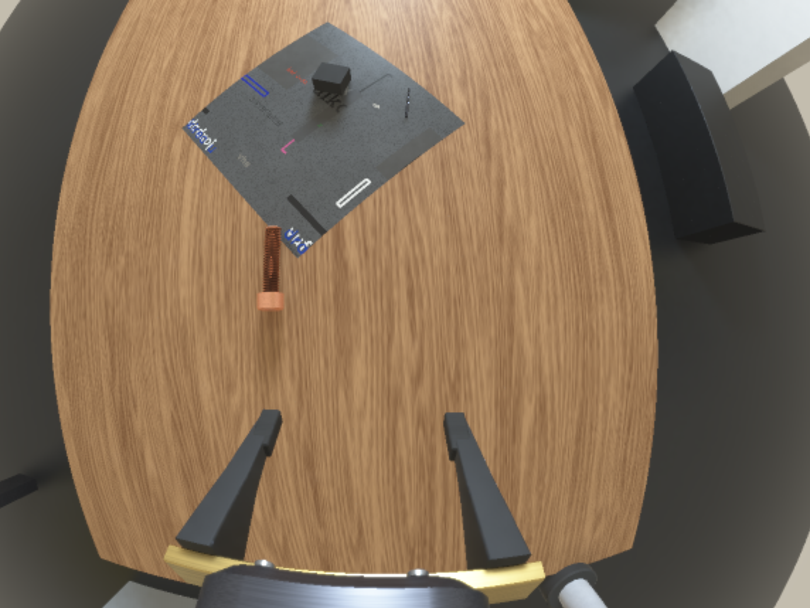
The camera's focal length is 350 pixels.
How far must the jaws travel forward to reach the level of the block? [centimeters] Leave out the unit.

36.9

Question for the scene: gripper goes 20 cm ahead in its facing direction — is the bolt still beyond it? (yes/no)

Yes

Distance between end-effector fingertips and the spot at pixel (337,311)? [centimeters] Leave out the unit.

26.6

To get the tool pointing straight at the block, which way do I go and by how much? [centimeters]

left: 6.1 and up: 21.3

